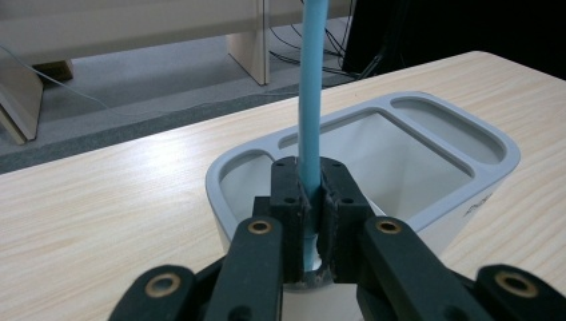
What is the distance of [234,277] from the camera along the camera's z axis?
0.182ft

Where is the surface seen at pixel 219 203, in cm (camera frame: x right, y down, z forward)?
(-2.5, 1.7, 11.3)

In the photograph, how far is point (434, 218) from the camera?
0.369 ft

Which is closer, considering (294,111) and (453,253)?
(453,253)

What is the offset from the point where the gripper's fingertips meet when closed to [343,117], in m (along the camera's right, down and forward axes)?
(0.025, -0.033, 0.053)

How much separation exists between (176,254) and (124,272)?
1.46 inches

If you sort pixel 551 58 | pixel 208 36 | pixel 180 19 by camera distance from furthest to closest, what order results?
1. pixel 208 36
2. pixel 180 19
3. pixel 551 58

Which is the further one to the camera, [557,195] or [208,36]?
[208,36]

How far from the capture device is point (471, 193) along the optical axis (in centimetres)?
12.2

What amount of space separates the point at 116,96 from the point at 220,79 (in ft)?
1.99

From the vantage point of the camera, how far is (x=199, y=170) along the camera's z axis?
0.29 metres

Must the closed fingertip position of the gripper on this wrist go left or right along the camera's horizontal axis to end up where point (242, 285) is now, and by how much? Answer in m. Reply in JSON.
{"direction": "left", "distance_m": 0.017}

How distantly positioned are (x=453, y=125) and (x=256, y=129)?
0.722 ft

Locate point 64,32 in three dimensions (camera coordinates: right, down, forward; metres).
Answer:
(-0.890, -0.522, 1.172)

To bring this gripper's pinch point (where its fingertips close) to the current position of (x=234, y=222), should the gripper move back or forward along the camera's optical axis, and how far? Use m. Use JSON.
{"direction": "back", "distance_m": 0.025}

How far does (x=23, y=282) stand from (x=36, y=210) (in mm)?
71

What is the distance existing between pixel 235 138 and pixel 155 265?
0.16m

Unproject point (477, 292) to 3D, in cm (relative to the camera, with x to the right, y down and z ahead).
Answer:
(3.8, 2.6, 5.7)

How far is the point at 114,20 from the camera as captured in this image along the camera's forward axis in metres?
1.23

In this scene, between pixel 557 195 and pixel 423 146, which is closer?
pixel 423 146

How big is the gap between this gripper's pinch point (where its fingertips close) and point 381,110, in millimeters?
83

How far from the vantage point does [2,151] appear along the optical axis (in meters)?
1.27

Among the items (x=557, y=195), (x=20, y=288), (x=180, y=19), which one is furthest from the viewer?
(x=180, y=19)

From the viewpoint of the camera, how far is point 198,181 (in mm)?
281

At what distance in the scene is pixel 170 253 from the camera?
0.22m

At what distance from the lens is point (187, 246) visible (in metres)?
0.23

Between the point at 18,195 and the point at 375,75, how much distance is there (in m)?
1.47
